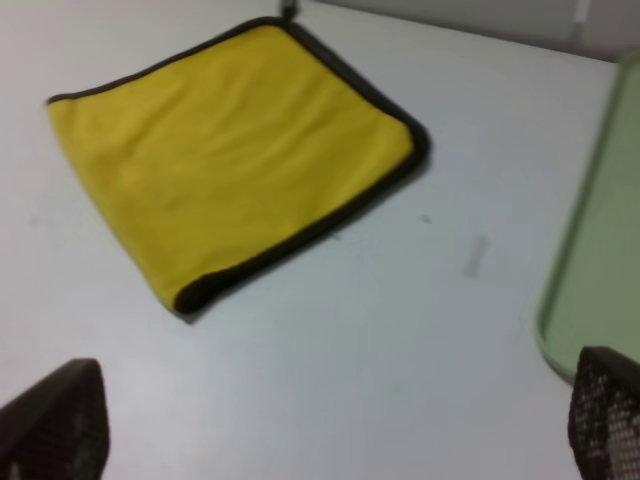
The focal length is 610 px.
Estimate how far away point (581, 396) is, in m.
0.109
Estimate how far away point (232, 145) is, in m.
0.523
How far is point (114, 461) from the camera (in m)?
0.379
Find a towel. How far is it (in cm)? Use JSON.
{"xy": [231, 150], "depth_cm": 52.0}
